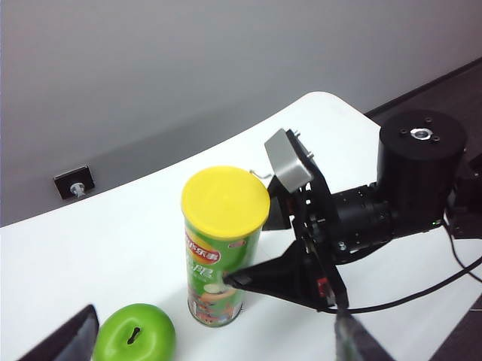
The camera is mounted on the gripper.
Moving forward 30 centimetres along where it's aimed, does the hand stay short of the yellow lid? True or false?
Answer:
False.
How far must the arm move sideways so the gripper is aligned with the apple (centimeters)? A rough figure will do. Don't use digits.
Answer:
Ten centimetres left.
